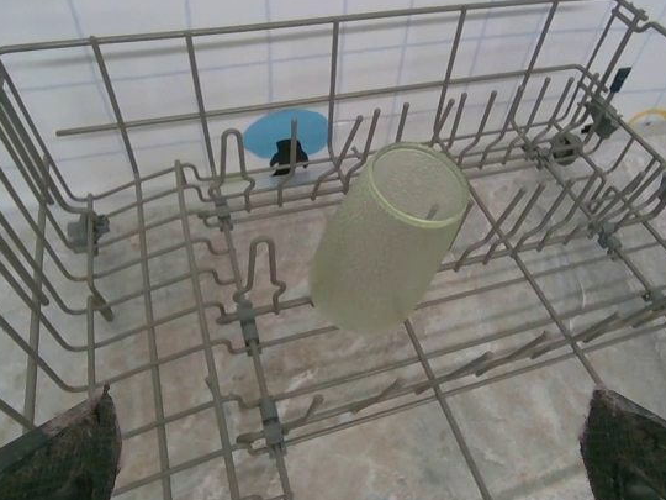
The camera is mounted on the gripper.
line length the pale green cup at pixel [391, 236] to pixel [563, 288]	23.8 cm
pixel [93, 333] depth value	33.9 cm
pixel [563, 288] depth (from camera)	41.3 cm
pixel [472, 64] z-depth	48.1 cm
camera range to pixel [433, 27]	44.0 cm
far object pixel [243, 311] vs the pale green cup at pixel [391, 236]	pixel [243, 311]
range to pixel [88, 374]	34.8 cm
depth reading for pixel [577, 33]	48.3 cm
